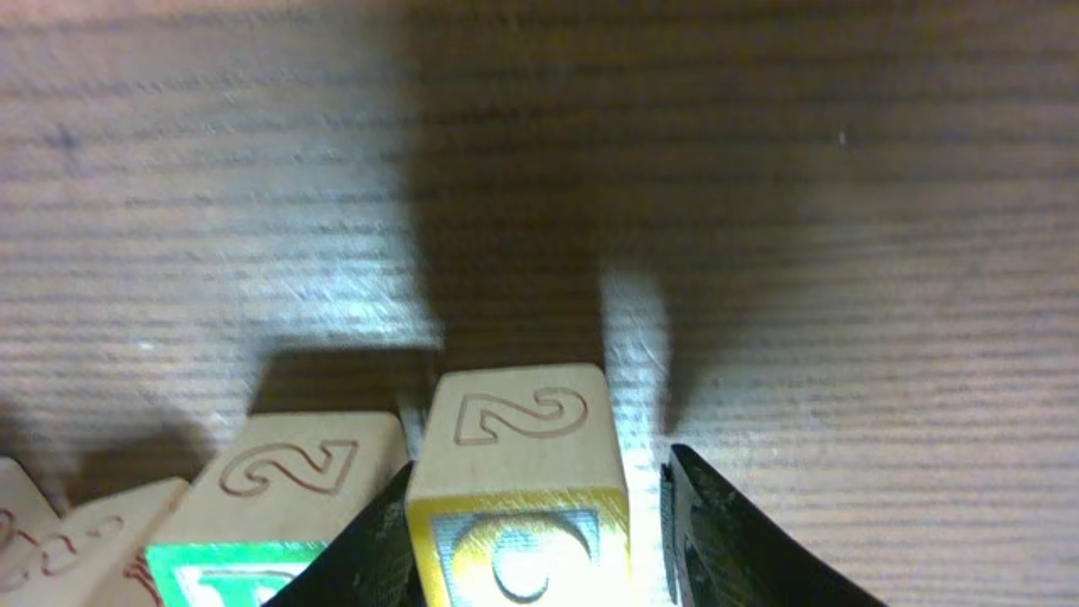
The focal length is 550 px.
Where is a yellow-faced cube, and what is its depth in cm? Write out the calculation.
Pixel: (518, 504)
Endpoints: (410, 488), (624, 483)
Apparent size = √((624 - 410)² + (488 - 483)²) = 214 px
Physical size ≈ 2.9 cm
Depth = focal length · physical size / apparent size = 550 · 2.9 / 214 = 7.5 cm
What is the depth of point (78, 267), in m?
0.09
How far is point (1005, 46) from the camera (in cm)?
7.6
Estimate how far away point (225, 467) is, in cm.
9.0
